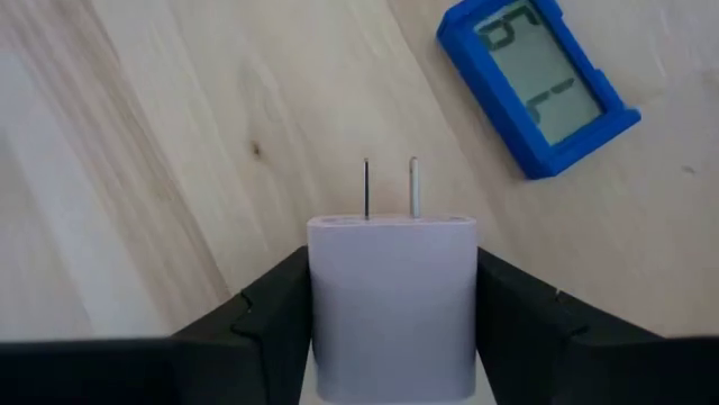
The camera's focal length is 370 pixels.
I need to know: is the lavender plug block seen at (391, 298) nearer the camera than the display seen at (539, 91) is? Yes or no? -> Yes
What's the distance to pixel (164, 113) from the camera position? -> It's roughly 12.5 cm from the lens.
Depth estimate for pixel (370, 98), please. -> Roughly 12.6 cm from the viewpoint.
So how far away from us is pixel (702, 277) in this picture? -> Close to 12.5 cm.
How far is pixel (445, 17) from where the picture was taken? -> I'd estimate 11.4 cm.
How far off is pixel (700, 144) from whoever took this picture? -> It's about 12.7 cm away.
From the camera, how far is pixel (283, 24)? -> That's 12.7 cm.
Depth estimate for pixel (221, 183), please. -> Depth: 12.4 cm.
